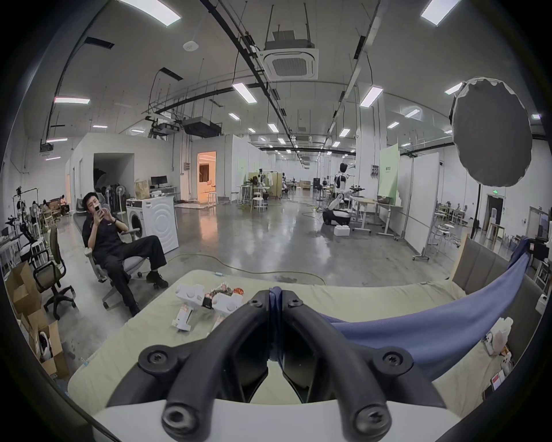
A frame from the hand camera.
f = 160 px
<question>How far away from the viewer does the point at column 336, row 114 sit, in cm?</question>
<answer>538.3 cm.</answer>
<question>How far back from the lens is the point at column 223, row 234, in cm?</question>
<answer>306.1 cm.</answer>
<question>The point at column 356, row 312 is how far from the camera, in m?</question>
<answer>0.663 m.</answer>
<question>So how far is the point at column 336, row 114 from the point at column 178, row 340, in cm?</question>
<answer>743.9 cm.</answer>
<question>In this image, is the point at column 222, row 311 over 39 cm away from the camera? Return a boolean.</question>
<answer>True</answer>
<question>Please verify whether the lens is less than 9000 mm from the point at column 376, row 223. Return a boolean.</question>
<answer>True</answer>
